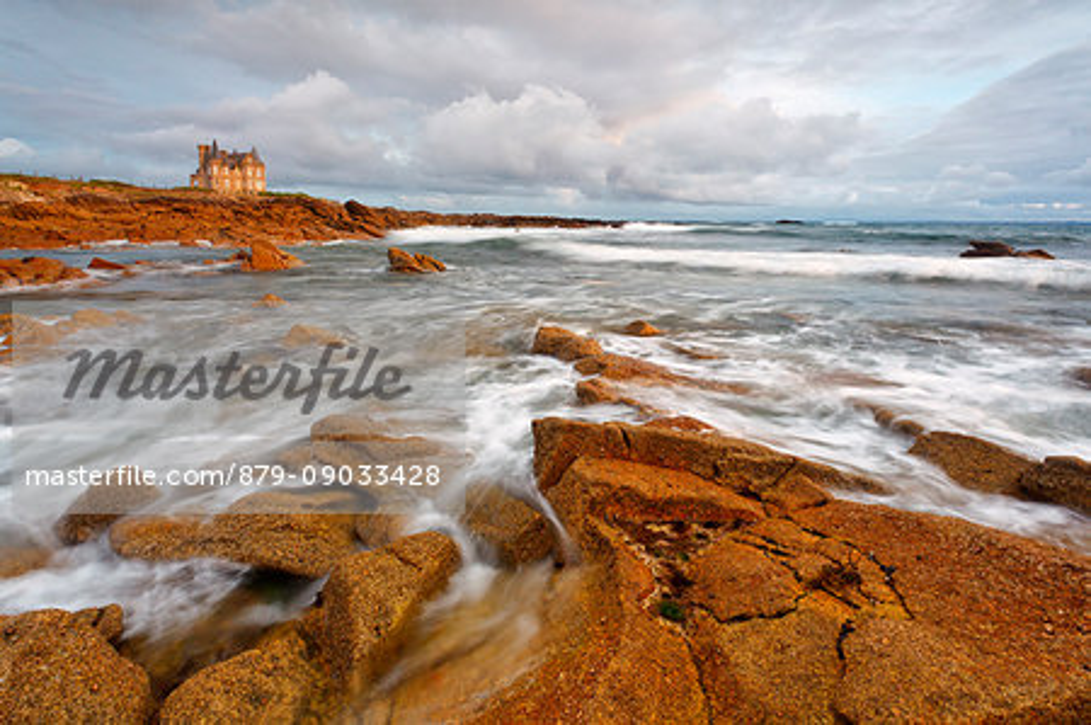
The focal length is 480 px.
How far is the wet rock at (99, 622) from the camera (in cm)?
255.3
